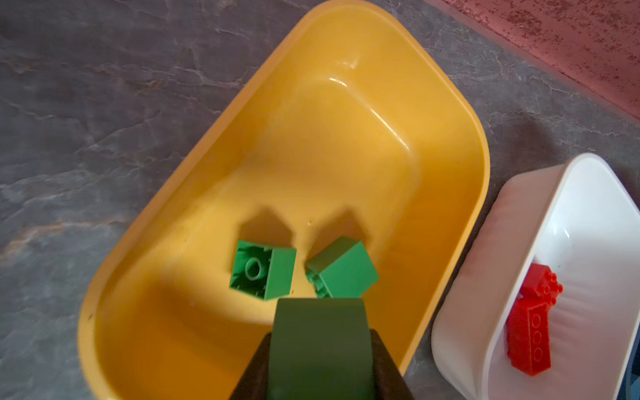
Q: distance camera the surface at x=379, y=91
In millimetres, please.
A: 203 mm from the camera.
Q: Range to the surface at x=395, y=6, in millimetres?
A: Close to 243 mm.
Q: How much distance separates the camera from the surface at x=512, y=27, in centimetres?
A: Its depth is about 30.3 cm.
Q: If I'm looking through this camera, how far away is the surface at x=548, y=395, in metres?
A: 0.245 m, roughly.
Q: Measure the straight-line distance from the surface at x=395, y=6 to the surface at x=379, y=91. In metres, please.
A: It comes to 0.104 m.
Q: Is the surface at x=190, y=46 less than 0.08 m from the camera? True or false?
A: False
